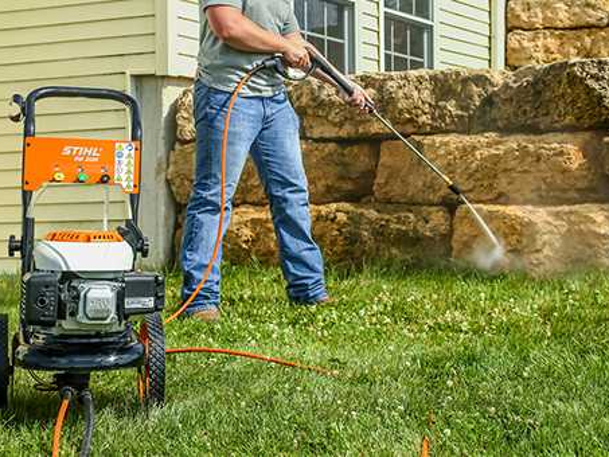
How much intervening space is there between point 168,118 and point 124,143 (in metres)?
4.64

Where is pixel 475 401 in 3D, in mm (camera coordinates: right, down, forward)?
(529, 535, 3538)

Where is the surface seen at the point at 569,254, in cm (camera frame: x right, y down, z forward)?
(155, 15, 665)

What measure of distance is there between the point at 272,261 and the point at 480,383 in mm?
4094

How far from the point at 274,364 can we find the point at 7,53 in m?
5.43

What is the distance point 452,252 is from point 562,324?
213 cm

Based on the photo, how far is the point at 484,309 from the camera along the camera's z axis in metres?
5.55

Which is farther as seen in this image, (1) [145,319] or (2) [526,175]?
(2) [526,175]

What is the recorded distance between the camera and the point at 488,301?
18.9 ft

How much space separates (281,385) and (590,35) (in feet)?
24.3

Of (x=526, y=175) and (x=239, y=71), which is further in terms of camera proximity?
(x=526, y=175)

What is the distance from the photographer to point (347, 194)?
7648 millimetres

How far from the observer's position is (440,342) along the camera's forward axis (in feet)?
15.9

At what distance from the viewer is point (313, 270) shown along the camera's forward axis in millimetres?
5916

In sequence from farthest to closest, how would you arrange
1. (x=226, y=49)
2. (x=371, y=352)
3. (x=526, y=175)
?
(x=526, y=175)
(x=226, y=49)
(x=371, y=352)

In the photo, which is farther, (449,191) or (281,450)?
(449,191)

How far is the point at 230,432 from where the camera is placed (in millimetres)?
3277

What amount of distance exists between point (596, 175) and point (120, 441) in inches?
166

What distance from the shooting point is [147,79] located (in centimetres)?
828

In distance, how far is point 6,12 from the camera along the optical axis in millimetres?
8904

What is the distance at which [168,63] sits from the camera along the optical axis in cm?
806

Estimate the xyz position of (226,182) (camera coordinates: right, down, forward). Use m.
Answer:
(-0.38, -0.22, 5.60)

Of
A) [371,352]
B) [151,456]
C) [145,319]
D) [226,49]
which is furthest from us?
[226,49]
